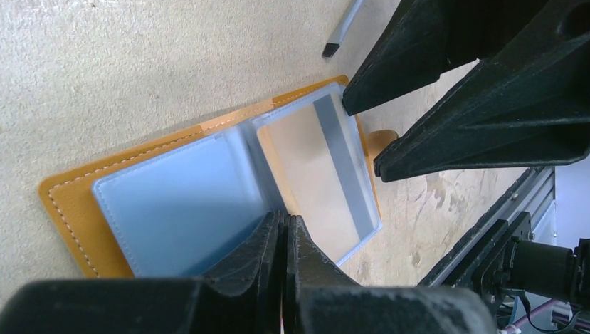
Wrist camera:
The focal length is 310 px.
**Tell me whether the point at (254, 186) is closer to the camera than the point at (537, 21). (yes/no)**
no

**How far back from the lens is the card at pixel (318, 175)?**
~15.7 centimetres

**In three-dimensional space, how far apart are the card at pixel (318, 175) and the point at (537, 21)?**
~10.3 centimetres

